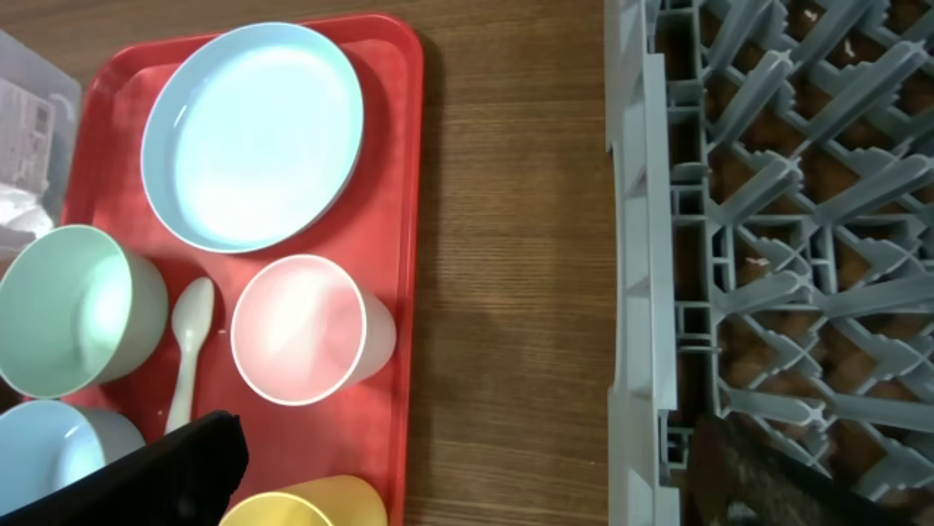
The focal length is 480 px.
If the robot kept only the right half of the image, would the pink cup located at (313,329) still be visible?
[1] yes [2] no
Answer: 2
Reading the image line by line, starting at the top like a page of text, which of the pink cup located at (313,329) or the yellow cup located at (336,501) comes earlier?
[1] the pink cup [2] the yellow cup
Answer: 1
